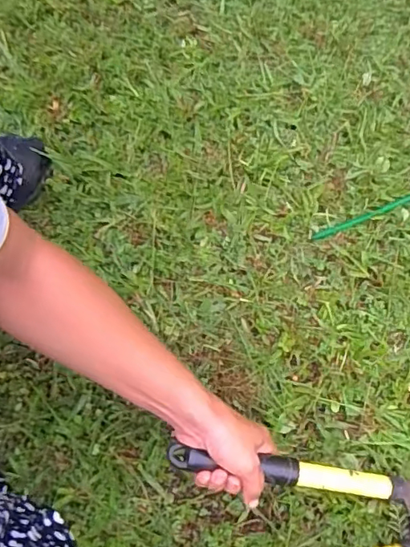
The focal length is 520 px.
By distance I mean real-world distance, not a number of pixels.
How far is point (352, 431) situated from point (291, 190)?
342mm

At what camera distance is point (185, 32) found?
0.873m

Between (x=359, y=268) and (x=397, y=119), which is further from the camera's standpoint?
(x=397, y=119)

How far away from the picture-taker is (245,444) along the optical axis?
0.500 m

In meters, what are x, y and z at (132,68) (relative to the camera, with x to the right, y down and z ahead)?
(-0.110, -0.318, 0.844)

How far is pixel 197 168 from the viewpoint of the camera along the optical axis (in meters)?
0.772

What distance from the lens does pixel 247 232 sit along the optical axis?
2.401ft

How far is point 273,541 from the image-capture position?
56.5 cm

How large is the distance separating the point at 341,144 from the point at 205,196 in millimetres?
218

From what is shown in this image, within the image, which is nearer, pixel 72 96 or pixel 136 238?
pixel 136 238

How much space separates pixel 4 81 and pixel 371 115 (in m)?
0.574

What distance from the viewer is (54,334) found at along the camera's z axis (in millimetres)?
457

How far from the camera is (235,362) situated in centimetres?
65.3

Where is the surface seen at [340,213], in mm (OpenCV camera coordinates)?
(194, -84, 739)

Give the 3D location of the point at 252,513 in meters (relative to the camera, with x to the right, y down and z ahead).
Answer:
(0.055, 0.276, 0.586)

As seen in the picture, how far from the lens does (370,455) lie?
0.609 metres

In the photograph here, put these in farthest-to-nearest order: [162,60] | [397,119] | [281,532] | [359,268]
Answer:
[162,60], [397,119], [359,268], [281,532]

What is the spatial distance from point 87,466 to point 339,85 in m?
0.641

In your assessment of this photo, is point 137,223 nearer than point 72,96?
Yes

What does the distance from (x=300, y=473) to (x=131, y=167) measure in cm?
48.2

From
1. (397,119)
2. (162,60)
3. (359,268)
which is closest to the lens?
(359,268)

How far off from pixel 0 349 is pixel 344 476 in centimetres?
44.4

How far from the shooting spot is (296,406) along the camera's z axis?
0.626 m
